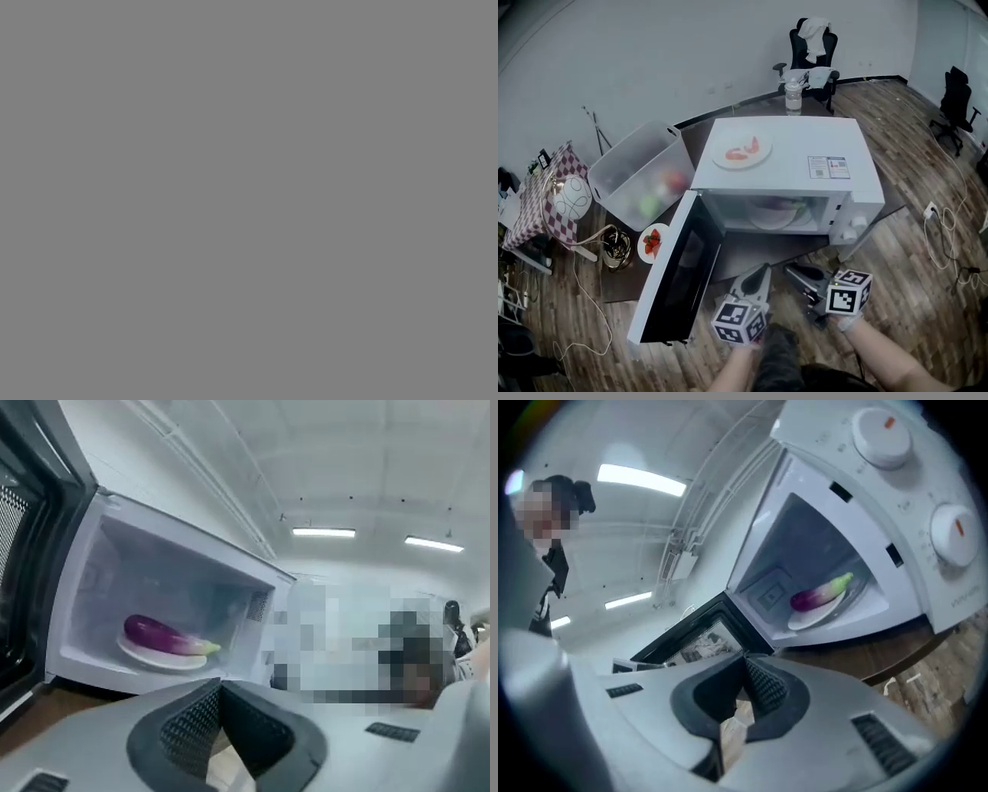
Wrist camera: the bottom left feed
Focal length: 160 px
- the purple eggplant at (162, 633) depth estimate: 23.5cm
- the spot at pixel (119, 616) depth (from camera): 34.4cm
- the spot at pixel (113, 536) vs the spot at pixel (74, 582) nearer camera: The spot at pixel (74, 582)
